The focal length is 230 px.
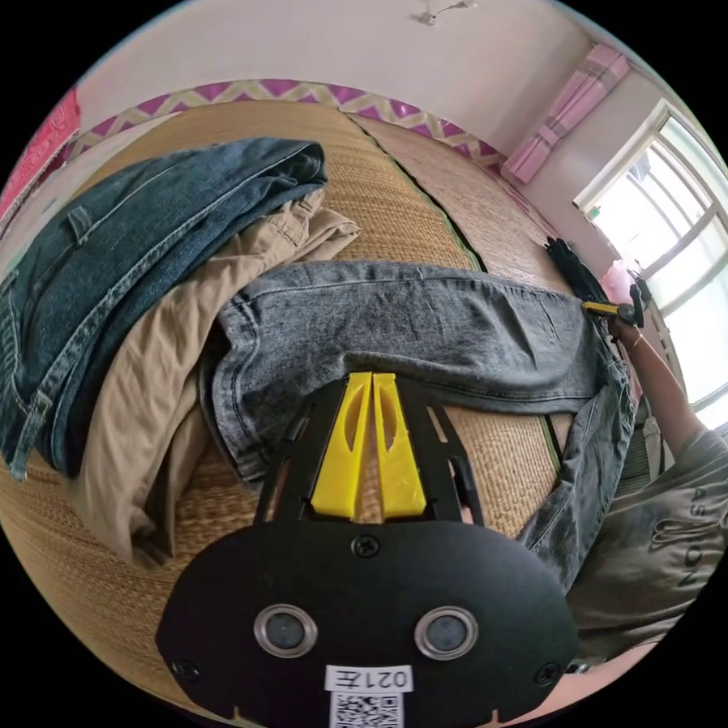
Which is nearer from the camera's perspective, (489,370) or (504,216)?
(489,370)

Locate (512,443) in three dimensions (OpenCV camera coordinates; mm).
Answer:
(193, 102, 249)

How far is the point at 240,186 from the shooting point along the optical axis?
0.170 meters

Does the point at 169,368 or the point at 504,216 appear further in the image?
the point at 504,216

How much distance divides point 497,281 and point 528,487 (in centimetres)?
34.8

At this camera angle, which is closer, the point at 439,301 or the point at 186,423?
the point at 186,423

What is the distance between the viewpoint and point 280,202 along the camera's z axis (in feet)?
0.686

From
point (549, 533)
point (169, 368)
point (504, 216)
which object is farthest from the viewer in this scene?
point (504, 216)

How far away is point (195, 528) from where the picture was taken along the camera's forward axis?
12.2 cm

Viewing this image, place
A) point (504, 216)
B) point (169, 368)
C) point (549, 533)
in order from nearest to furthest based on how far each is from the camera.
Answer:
point (169, 368)
point (549, 533)
point (504, 216)

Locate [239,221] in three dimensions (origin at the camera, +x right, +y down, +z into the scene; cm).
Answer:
(-12.3, -14.0, 18.2)

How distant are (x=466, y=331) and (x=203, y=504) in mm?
338

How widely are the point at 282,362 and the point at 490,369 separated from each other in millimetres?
243

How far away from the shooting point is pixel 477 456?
0.730 ft

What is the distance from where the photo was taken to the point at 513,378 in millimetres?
278

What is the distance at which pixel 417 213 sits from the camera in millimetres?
405

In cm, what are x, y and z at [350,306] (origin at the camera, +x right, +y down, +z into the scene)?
(-1.4, -6.0, 23.3)

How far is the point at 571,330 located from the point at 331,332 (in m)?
0.631

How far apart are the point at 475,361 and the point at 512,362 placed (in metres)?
0.084

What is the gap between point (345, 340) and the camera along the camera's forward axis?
220 millimetres

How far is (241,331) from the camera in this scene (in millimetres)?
164

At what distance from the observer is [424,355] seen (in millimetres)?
244

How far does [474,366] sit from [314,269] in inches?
8.38
